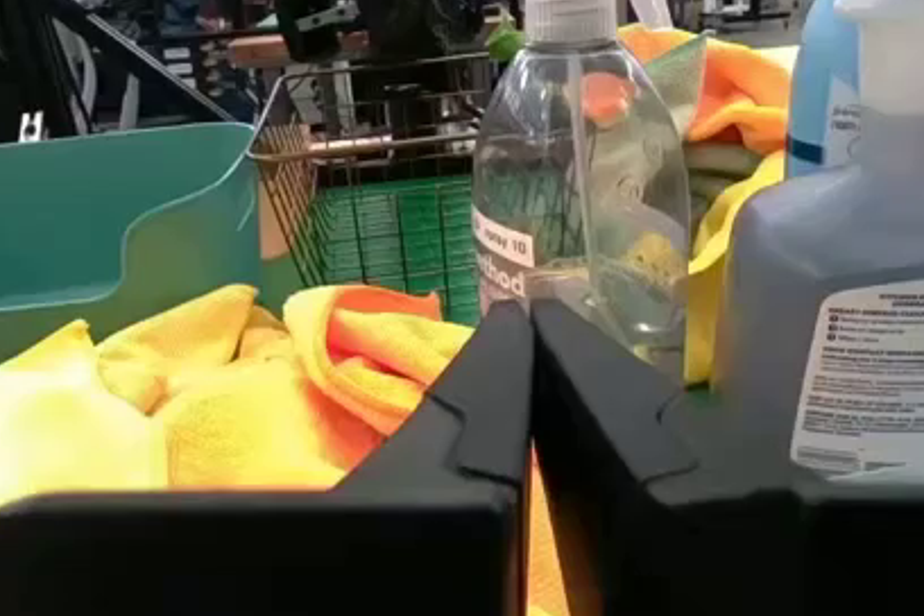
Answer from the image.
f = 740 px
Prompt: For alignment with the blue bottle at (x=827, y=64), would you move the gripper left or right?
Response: Right, judging by the image.

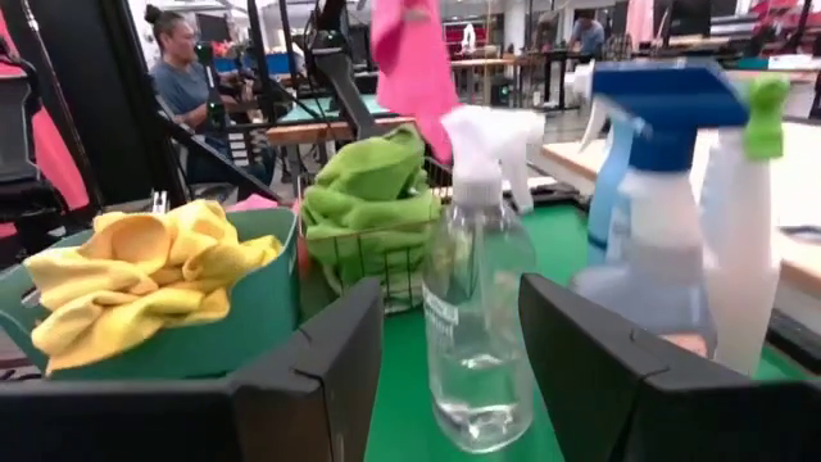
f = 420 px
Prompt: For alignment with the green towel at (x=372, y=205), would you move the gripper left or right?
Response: Left, judging by the image.

